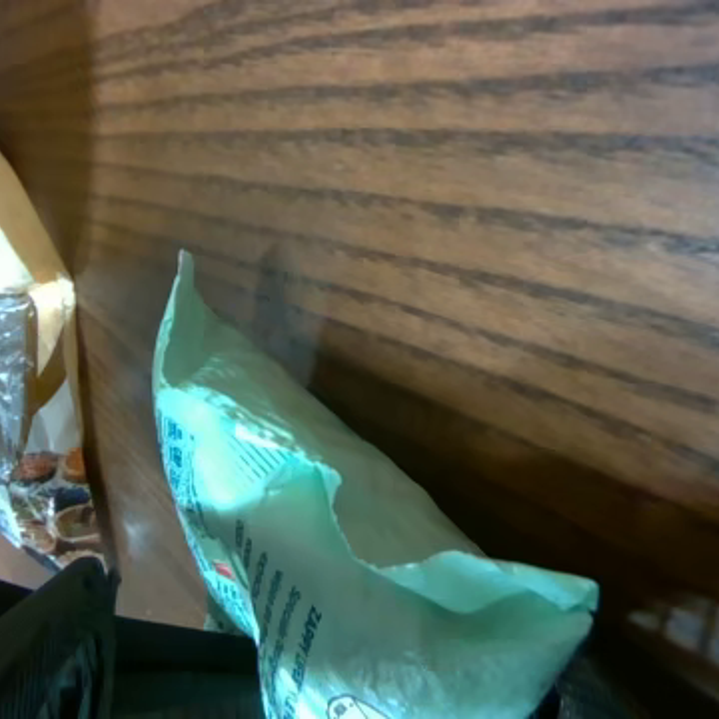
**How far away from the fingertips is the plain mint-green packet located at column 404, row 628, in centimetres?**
2.7

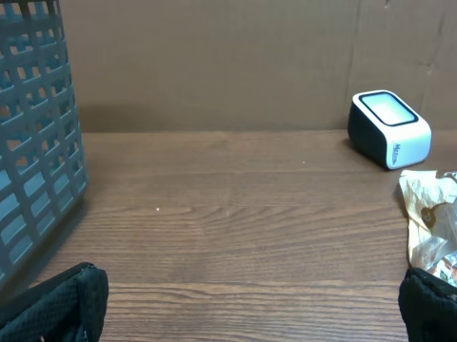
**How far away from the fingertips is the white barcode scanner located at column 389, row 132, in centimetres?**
42.5

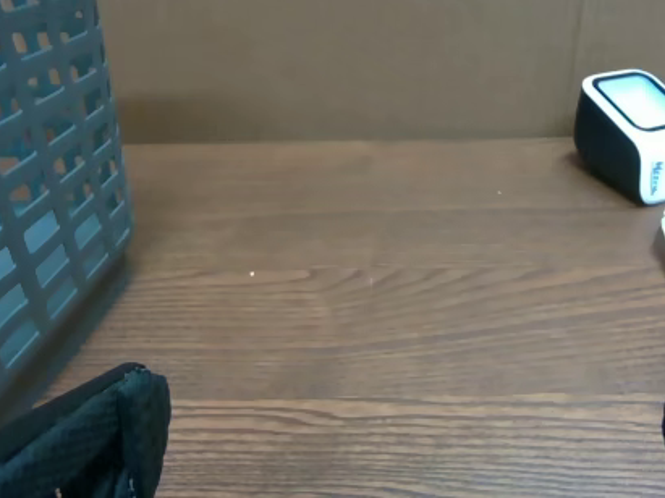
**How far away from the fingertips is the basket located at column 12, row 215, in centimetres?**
25.4

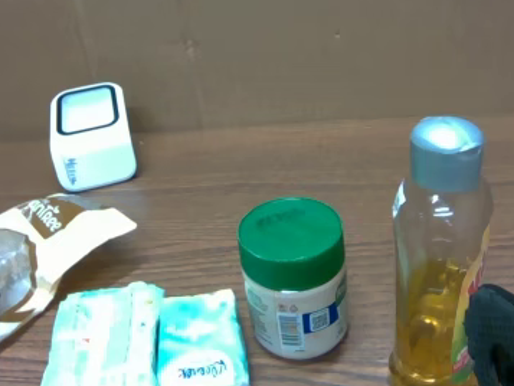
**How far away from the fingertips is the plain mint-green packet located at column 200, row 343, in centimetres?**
20.8

